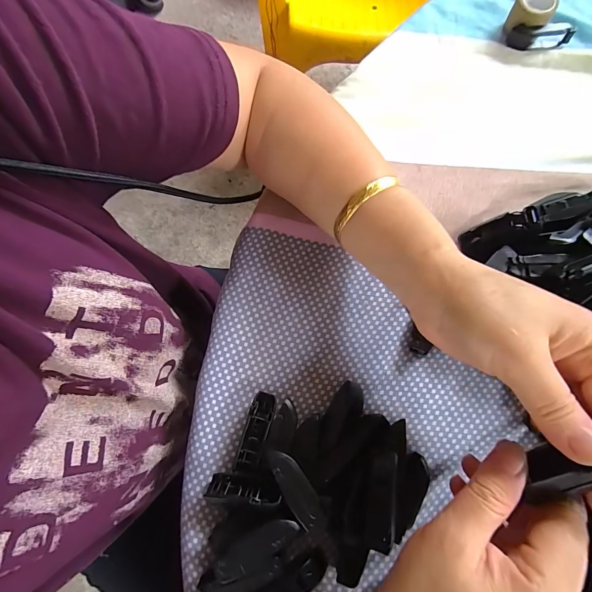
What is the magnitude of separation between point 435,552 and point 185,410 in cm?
23.1

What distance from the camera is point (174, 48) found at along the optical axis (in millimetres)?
205

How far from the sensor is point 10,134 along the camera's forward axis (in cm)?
15.4

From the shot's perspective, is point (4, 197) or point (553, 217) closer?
point (4, 197)

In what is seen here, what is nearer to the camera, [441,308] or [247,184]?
[441,308]

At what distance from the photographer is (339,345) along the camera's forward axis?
0.252 meters

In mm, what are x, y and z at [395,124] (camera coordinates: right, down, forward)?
(91, -154, 299)

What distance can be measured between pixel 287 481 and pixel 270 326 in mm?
108

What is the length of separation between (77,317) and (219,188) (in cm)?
107.8

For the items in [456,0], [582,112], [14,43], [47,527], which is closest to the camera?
[14,43]

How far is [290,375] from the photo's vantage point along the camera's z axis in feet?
0.817

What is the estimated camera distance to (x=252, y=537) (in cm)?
19.7

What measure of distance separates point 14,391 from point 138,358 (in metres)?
0.072

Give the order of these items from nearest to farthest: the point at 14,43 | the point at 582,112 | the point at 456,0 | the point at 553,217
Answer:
the point at 14,43 → the point at 553,217 → the point at 582,112 → the point at 456,0

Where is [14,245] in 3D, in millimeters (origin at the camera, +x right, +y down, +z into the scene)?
(-130, -23, 163)

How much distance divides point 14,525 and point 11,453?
0.035 m

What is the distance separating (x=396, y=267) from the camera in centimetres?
18.1

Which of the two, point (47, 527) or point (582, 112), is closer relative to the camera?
point (47, 527)

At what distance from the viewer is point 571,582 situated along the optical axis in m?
0.126

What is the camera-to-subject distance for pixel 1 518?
167 mm

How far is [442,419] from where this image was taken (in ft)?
0.769

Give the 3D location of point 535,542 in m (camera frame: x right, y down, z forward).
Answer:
(0.106, 0.109, 0.137)

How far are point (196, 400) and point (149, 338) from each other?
2.27 inches
